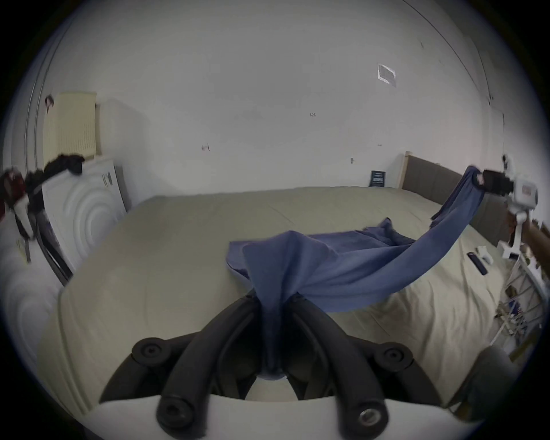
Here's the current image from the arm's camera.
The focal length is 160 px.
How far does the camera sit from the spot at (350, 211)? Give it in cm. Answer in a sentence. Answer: The spot at (350, 211) is at a depth of 68.4 cm.
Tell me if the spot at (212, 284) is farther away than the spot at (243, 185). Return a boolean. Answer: false
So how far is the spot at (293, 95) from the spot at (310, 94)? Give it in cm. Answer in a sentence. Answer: The straight-line distance between the spot at (293, 95) and the spot at (310, 94) is 11.3 cm.
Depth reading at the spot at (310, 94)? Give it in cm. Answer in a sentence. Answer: The z-distance from the camera to the spot at (310, 94) is 78.0 cm.
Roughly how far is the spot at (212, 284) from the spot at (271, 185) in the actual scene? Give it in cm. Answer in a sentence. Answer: Measured point to point, the spot at (212, 284) and the spot at (271, 185) are 78.2 cm apart.
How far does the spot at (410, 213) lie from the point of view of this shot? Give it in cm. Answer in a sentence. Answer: Seen from the camera, the spot at (410, 213) lies at a depth of 68.0 cm.
